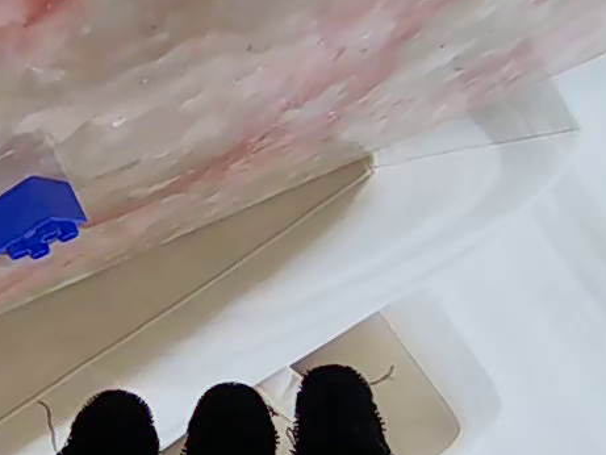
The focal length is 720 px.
The point at (53, 350) is how far from the point at (38, 95)? Give it in cm. Format: JSON
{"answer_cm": 28.6}

Camera-to-point at (53, 350) range? Give it in cm. Format: JSON
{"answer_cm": 46.5}

how far is it the point at (195, 179) to the point at (217, 355)
Give it in cm. Format: JSON
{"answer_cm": 15.6}

